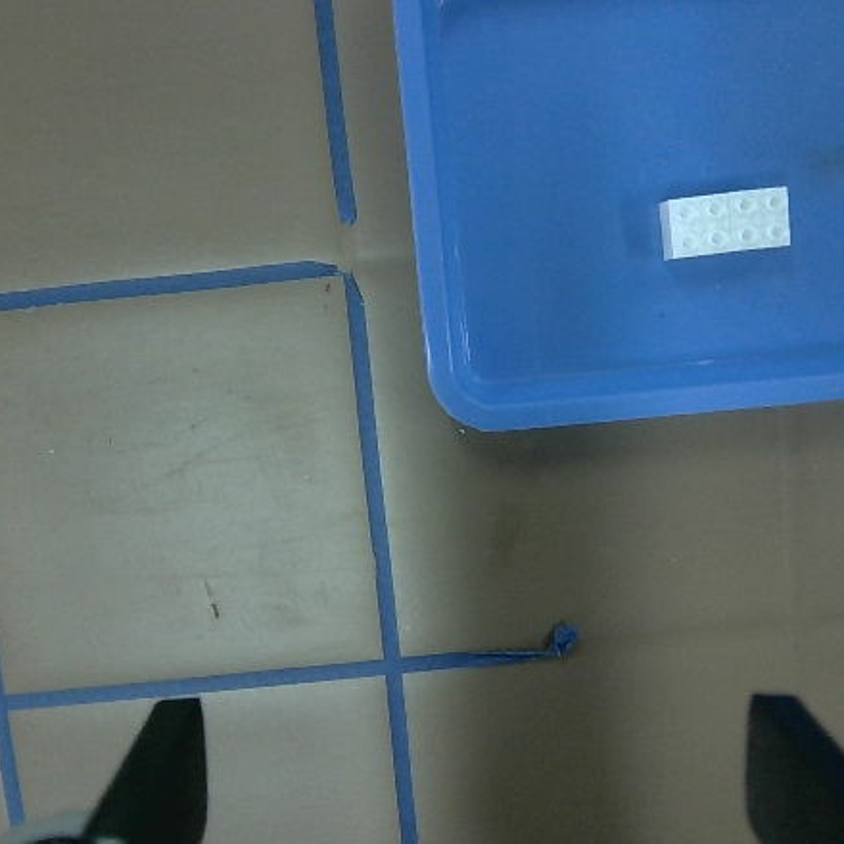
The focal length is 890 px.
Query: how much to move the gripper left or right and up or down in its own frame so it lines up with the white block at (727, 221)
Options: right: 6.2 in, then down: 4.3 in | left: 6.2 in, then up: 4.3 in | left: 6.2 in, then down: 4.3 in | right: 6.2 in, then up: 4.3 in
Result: right: 6.2 in, then up: 4.3 in
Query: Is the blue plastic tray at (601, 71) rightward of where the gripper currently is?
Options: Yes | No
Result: Yes
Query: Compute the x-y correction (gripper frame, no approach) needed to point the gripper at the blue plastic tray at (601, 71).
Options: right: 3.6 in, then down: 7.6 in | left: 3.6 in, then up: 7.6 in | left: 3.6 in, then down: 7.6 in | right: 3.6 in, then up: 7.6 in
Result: right: 3.6 in, then up: 7.6 in
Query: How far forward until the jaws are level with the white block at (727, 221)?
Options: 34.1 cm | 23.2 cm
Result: 34.1 cm
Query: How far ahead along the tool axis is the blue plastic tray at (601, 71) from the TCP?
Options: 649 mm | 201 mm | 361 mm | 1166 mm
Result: 361 mm
